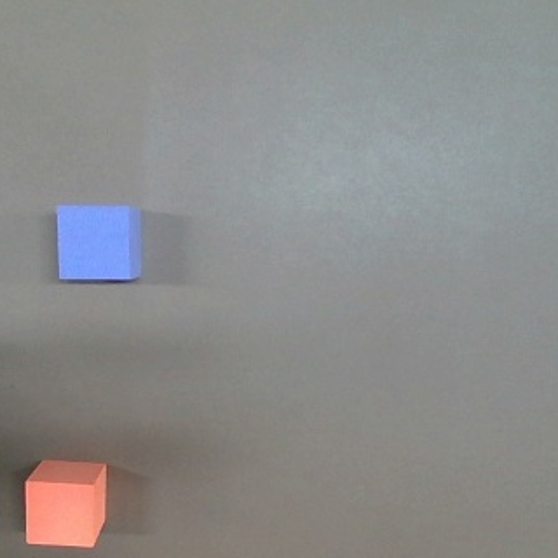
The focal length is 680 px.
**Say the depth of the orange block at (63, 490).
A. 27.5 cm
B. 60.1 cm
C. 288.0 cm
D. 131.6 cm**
B. 60.1 cm

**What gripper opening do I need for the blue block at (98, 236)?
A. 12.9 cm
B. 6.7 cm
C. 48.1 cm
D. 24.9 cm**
B. 6.7 cm

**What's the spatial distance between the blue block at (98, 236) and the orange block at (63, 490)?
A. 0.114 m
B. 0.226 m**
B. 0.226 m

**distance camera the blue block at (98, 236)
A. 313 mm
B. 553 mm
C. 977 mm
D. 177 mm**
B. 553 mm

